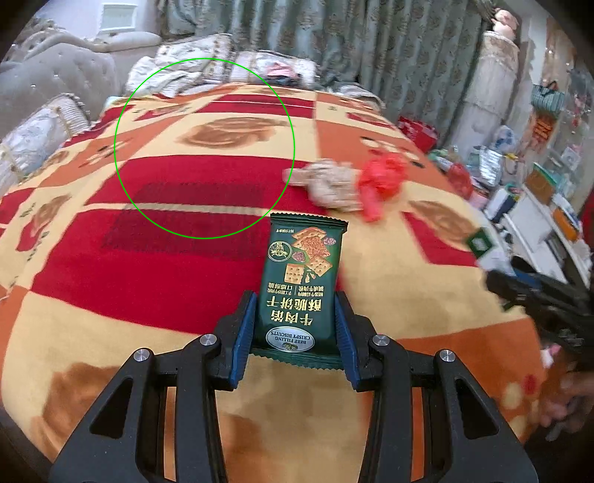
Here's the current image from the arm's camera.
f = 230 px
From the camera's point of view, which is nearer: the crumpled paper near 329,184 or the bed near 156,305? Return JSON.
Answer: {"answer": "bed"}
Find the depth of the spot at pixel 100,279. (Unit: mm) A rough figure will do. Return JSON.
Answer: {"answer_mm": 144}
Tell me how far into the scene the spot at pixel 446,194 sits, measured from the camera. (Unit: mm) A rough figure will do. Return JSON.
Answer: {"answer_mm": 353}
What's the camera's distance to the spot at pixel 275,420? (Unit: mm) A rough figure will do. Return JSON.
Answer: {"answer_mm": 106}
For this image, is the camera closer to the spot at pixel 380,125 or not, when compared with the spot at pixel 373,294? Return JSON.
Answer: {"answer": false}
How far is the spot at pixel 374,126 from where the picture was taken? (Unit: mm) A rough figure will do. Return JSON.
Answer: {"answer_mm": 573}
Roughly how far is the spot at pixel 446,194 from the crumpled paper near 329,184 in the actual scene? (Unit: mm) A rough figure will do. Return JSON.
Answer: {"answer_mm": 276}
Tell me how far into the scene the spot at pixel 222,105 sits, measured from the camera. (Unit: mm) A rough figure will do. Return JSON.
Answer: {"answer_mm": 530}
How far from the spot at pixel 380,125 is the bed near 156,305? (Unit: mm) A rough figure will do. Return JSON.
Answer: {"answer_mm": 711}
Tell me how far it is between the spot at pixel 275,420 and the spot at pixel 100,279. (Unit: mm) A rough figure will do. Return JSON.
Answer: {"answer_mm": 178}
